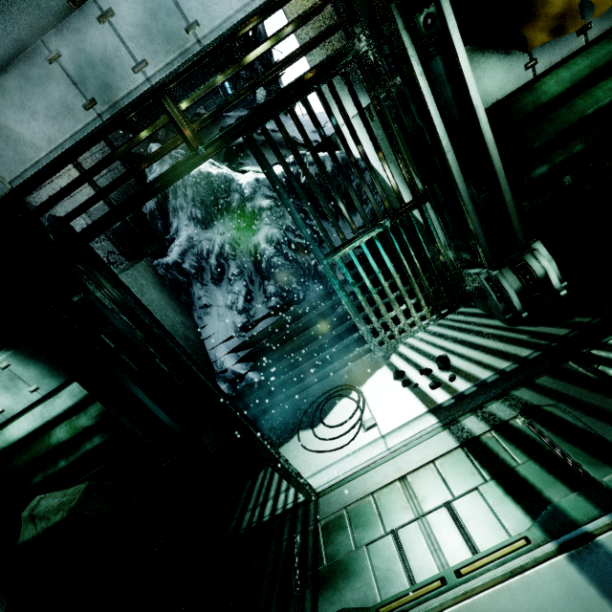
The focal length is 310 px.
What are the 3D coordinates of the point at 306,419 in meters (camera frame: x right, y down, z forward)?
(0.01, 1.41, 3.80)

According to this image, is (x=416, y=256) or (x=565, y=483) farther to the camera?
(x=416, y=256)

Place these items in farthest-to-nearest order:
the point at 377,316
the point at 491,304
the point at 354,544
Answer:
1. the point at 377,316
2. the point at 491,304
3. the point at 354,544

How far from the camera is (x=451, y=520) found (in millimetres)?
2150

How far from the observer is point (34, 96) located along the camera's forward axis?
253 centimetres

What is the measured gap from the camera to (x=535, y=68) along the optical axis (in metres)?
2.89

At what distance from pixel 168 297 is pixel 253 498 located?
10.00ft

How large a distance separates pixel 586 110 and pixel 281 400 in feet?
15.7

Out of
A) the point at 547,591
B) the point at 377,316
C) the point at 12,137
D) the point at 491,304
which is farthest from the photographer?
the point at 377,316

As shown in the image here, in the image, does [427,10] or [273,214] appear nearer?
[427,10]

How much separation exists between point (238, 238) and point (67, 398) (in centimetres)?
304

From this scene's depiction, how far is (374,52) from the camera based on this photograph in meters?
2.71

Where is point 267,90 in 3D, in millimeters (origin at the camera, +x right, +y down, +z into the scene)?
(-1136, -6326, 8977)

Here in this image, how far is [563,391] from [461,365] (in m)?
0.86

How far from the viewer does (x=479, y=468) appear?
2.32 meters

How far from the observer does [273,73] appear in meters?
2.73

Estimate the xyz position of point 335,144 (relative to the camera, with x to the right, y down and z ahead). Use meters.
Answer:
(0.51, -2.83, 5.37)

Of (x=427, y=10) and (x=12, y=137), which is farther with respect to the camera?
(x=12, y=137)

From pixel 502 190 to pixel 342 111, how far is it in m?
1.72

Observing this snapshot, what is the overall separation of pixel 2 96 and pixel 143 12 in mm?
1348

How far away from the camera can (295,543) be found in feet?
8.60

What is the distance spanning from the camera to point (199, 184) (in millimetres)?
4582

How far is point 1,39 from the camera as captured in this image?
7.28 ft
